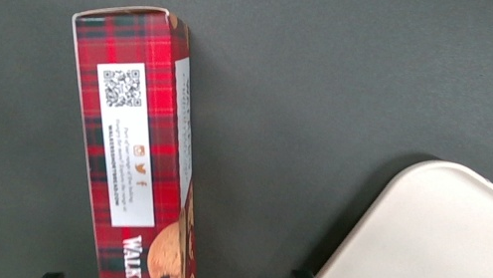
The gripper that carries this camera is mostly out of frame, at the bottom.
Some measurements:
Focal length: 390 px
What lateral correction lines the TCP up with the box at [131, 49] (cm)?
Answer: left 1.7
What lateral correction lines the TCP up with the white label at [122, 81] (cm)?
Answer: left 2.1
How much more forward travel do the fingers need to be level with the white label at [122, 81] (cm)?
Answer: 0.7
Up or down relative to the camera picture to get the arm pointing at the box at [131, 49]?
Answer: up
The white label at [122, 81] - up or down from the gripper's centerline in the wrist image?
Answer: up
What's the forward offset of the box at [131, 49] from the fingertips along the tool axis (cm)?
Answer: 0.6
